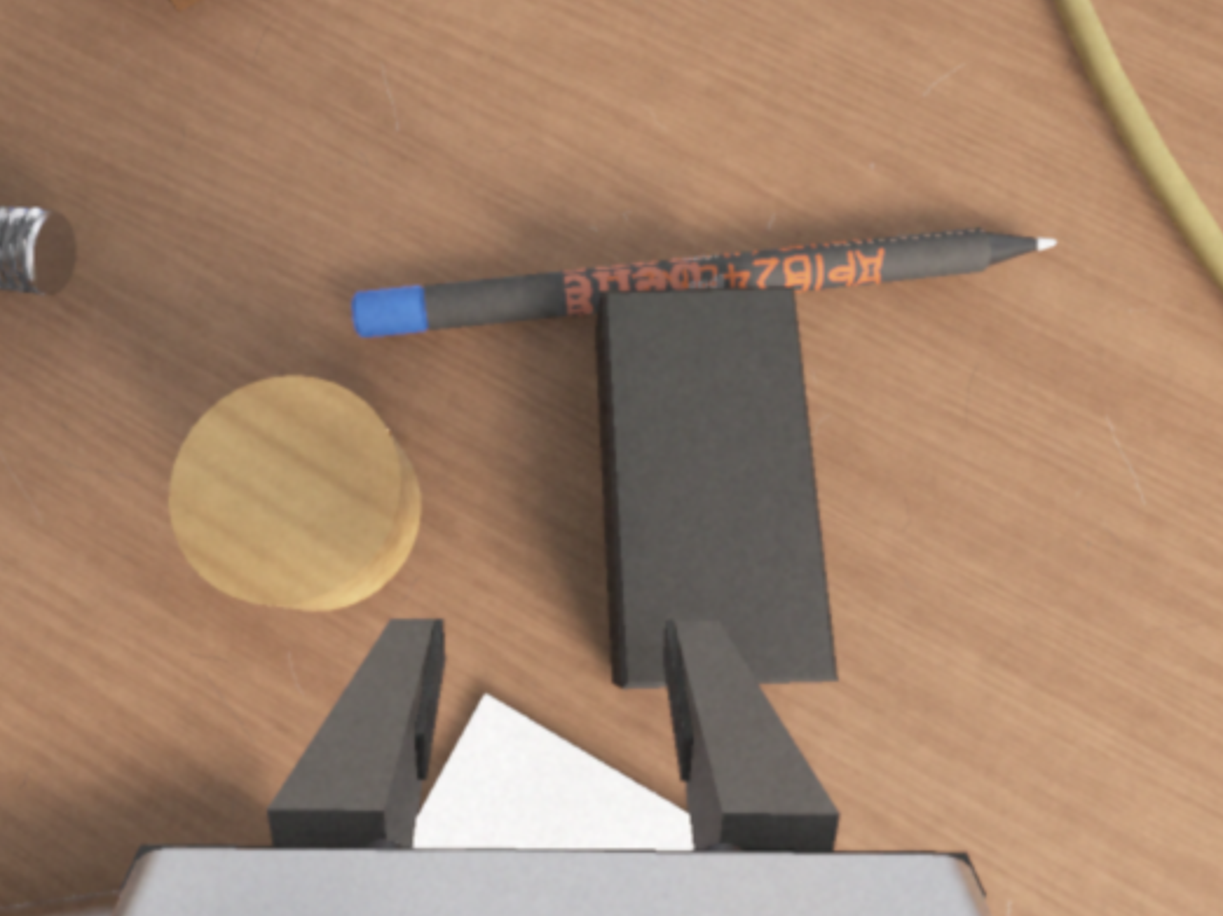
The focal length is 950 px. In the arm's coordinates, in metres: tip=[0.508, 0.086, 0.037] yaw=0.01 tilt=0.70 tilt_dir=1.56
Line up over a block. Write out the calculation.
Block: at (711, 481)
Spot straight below the gripper: (551, 640)
Offset right in the picture ≈ 0.027 m
Offset up in the picture ≈ 0.027 m
Picture right, in the arm's axes = (cos(yaw), sin(yaw)) = (cos(0.01), sin(0.01)) = (1.000, 0.010)
Picture up, in the arm's axes = (-sin(yaw), cos(yaw)) = (-0.010, 1.000)
Move = offset right × picture right + offset up × picture up = 0.027 × (1.000, 0.010) + 0.027 × (-0.010, 1.000) = (0.027, 0.027) m
Goal = tip + move = (0.508, 0.086) + (0.027, 0.027) = (0.535, 0.113) m
Length of the move = √(0.027² + 0.027²) = 0.038 m
Lined up before moving (within 0.02 m)? 0.038 ≥ 0.02, so no
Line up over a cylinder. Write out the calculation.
Cylinder: at (294, 495)
Spot straight below the gripper: (551, 640)
Offset right in the picture ≈ -0.045 m
Offset up in the picture ≈ 0.023 m
Picture right, in the arm's axes = (cos(yaw), sin(yaw)) = (cos(0.01), sin(0.01)) = (1.000, 0.010)
Picture up, in the arm's axes = (-sin(yaw), cos(yaw)) = (-0.010, 1.000)
Move = offset right × picture right + offset up × picture up = -0.045 × (1.000, 0.010) + 0.023 × (-0.010, 1.000) = (-0.045, 0.023) m
Goal = tip + move = (0.508, 0.086) + (-0.045, 0.023) = (0.463, 0.109) m
Length of the move = √((-0.045)² + 0.023²) = 0.051 m
Lined up before moving (within 0.02 m)? 0.051 ≥ 0.02, so no
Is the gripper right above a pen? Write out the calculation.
Pen: at (708, 270)
Spot straight below the gripper: (551, 640)
Offset right in the picture ≈ 0.032 m
Offset up in the picture ≈ 0.073 m
Picture right, in the arm's axes = (cos(yaw), sin(yaw)) = (cos(0.01), sin(0.01)) = (1.000, 0.010)
Picture up, in the arm's axes = (-sin(yaw), cos(yaw)) = (-0.010, 1.000)
Move = offset right × picture right + offset up × picture up = 0.032 × (1.000, 0.010) + 0.073 × (-0.010, 1.000) = (0.031, 0.073) m
Goal = tip + move = (0.508, 0.086) + (0.031, 0.073) = (0.539, 0.159) m
Length of the move = √(0.031² + 0.073²) = 0.079 m
Lined up (within 0.02 m)? 0.079 ≥ 0.02, so no
